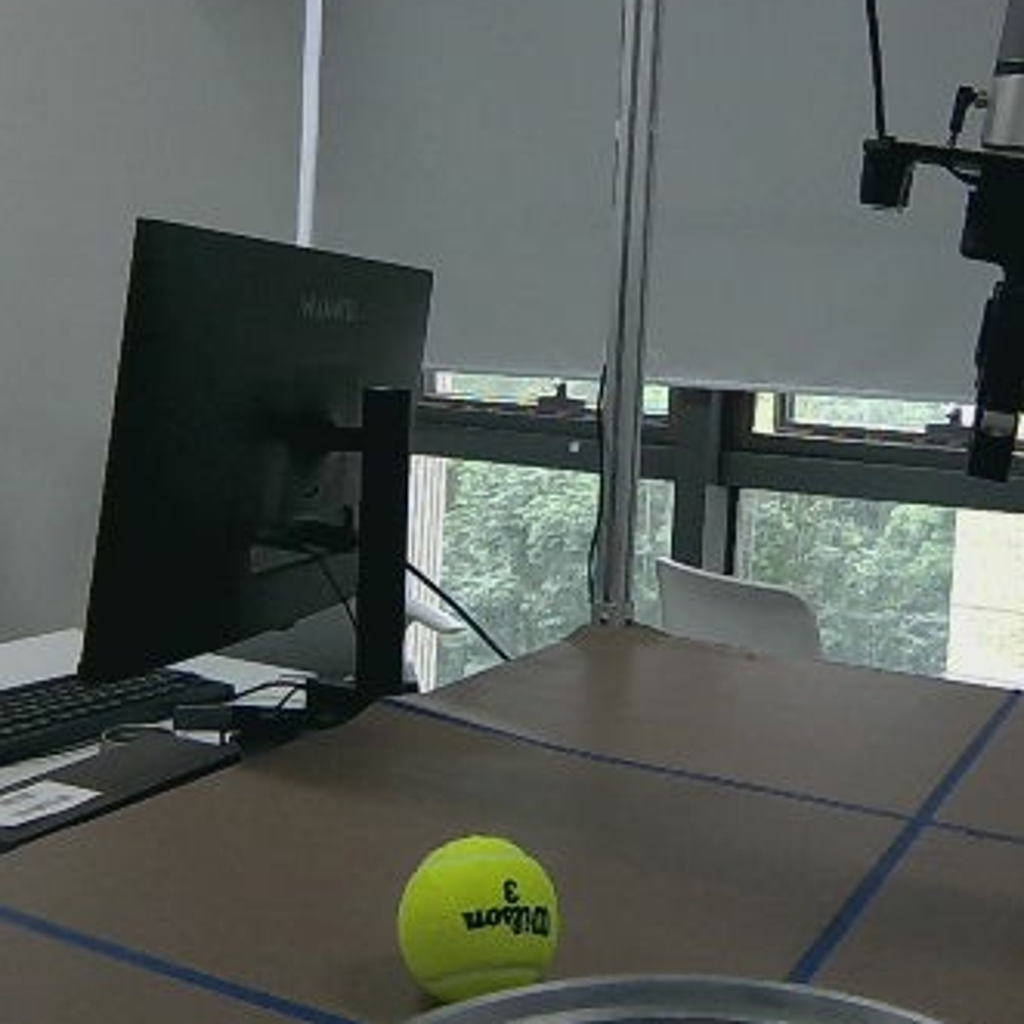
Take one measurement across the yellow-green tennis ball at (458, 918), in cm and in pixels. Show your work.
Actual size ≈ 6.7 cm
Edges: (397, 932), (554, 898)
Size in pixels = √((554 − 397)² + (932 − 898)²) = 161 px
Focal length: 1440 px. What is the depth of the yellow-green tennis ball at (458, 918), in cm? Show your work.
Distance = focal length × actual size / size in pixels = 1440 × 6.7 / 161 = 59.9 cm
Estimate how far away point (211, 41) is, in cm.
266.6
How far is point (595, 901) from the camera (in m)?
0.726
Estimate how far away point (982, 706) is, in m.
1.162
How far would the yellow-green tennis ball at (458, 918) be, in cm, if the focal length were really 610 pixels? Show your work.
Distance = focal length × actual size / size in pixels = 610 × 6.7 / 161 = 25.4 cm
